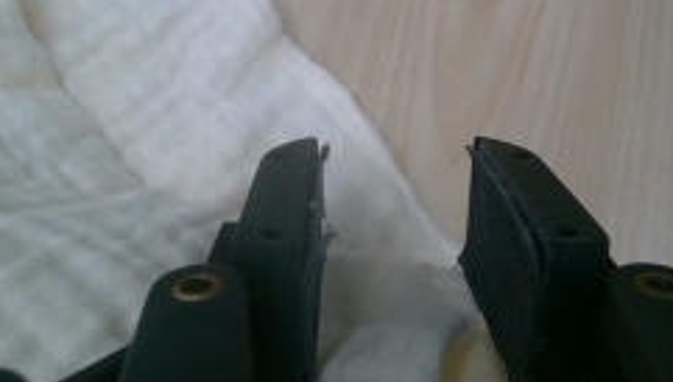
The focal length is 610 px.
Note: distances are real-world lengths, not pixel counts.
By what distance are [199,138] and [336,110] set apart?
0.103ft

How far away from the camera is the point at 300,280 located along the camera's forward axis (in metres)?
0.074

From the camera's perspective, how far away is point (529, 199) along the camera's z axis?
82mm

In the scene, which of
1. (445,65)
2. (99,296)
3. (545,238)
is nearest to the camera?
(545,238)

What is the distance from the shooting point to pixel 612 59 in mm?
146

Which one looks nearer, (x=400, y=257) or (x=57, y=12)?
(x=400, y=257)

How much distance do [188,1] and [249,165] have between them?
4.9 cm

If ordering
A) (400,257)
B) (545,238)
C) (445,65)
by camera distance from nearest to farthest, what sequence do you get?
(545,238), (400,257), (445,65)

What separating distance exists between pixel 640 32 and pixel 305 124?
0.088 m

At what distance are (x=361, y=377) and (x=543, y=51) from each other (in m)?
0.096

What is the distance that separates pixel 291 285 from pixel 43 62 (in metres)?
0.102

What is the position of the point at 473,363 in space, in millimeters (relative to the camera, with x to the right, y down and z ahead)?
(21, 27, 97)

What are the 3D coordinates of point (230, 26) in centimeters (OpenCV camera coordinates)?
(-2.6, -4.1, 14.6)

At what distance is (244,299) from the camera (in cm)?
6.7

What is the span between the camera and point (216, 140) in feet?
0.442

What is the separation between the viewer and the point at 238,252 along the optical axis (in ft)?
0.241

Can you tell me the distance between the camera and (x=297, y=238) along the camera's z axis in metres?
0.075

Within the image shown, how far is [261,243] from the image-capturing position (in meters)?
0.073

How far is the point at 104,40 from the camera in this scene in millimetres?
144

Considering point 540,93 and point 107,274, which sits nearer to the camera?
point 107,274

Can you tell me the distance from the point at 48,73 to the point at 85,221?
0.042 m

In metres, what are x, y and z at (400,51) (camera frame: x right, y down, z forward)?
(0.016, -0.034, 0.145)

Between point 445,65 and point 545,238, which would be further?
point 445,65
